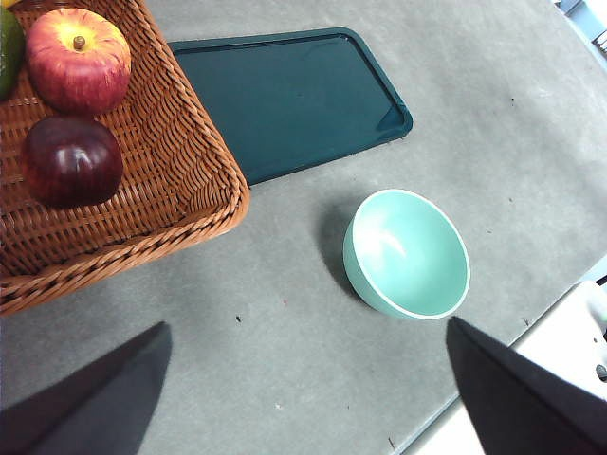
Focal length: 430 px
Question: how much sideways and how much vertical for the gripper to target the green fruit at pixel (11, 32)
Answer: In the plane normal to the approach direction, the tool must move to align with the green fruit at pixel (11, 32) by 21.0 centimetres to the left and 9.4 centimetres up.

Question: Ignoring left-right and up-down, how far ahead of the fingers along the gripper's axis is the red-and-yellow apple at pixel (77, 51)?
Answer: Moving straight along its axis, the tool tip reaches the level of the red-and-yellow apple at pixel (77, 51) after 21.7 centimetres.

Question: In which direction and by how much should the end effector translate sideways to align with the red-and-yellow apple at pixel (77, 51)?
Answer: The lateral move that lines the hand up with the red-and-yellow apple at pixel (77, 51) is 16.2 centimetres to the left.

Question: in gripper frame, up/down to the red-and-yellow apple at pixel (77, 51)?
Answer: Aligning the fingers with the red-and-yellow apple at pixel (77, 51), as seen in the wrist camera, takes a vertical move of 8.1 centimetres up.

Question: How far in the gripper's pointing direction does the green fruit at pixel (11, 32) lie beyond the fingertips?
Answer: Only counting the approach direction, the green fruit at pixel (11, 32) is forward of the fingertip plane by 22.4 centimetres.

